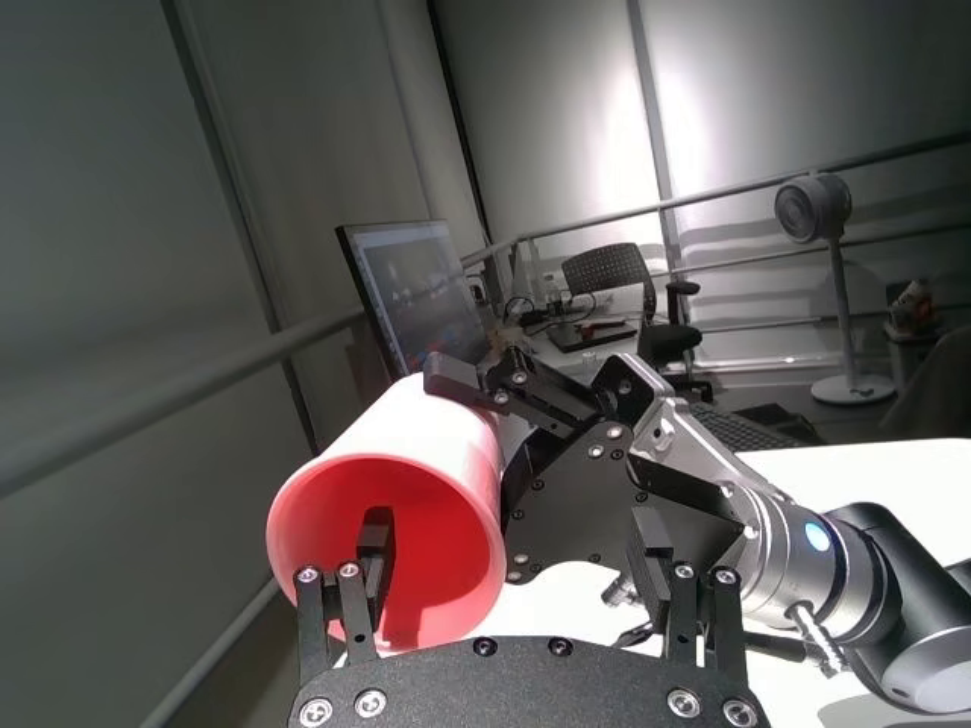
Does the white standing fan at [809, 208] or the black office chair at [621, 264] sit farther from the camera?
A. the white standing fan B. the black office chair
B
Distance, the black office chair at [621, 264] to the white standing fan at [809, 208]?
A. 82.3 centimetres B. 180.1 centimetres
A
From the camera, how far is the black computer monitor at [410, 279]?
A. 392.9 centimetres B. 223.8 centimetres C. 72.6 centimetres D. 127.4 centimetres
D
